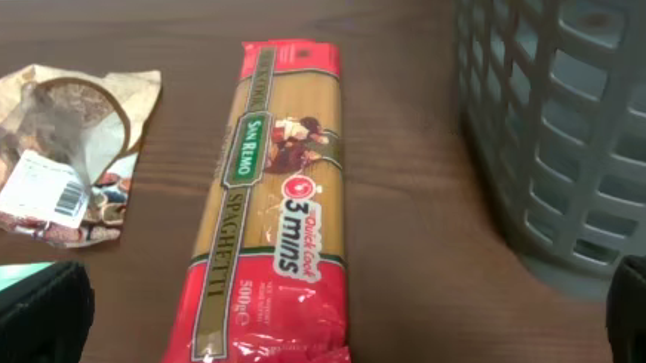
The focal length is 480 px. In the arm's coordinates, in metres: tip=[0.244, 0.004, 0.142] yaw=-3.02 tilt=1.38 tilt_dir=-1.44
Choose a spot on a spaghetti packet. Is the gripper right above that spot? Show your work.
Spaghetti packet: pixel (261, 323)
Where the gripper would land: below the picture
Gap right in the picture ≈ -0.032 m
Gap up in the picture ≈ 0.065 m
Picture right, in the arm's axes = (cos(yaw), sin(yaw)) = (cos(-3.02), sin(-3.02)) = (-0.993, -0.121)
Picture up, in the arm's axes = (-sin(yaw), cos(yaw)) = (0.121, -0.993)
Move = gap right × picture right + gap up × picture up = -0.032 × (-0.993, -0.121) + 0.065 × (0.121, -0.993) = (0.040, -0.061) m
Goal = tip + move = (0.244, 0.004) + (0.040, -0.061) = (0.284, -0.057) m
Distance to move = √(0.040² + (-0.061)²) = 0.073 m
Lined up (within 0.02 m)? 0.073 ≥ 0.02, so no
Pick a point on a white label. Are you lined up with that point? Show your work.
White label: pixel (43, 194)
Where the gripper would land: below the picture
Gap right in the picture ≈ -0.183 m
Gap up in the picture ≈ 0.158 m
Picture right, in the arm's axes = (cos(yaw), sin(yaw)) = (cos(-3.02), sin(-3.02)) = (-0.993, -0.121)
Picture up, in the arm's axes = (-sin(yaw), cos(yaw)) = (0.121, -0.993)
Move = gap right × picture right + gap up × picture up = -0.183 × (-0.993, -0.121) + 0.158 × (0.121, -0.993) = (0.201, -0.135) m
Goal = tip + move = (0.244, 0.004) + (0.201, -0.135) = (0.445, -0.131) m
Distance to move = √(0.201² + (-0.135)²) = 0.242 m
Lined up (within 0.02 m)? 0.242 ≥ 0.02, so no
